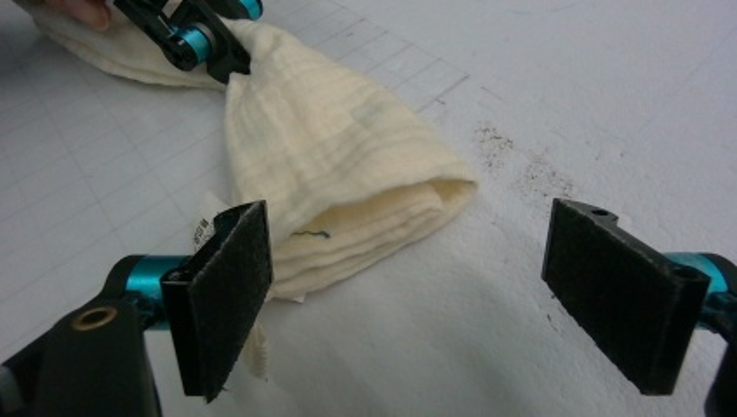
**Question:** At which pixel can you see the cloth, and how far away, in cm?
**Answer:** x=339, y=165, 10.7 centimeters

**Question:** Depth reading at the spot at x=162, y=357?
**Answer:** 11.2 centimeters

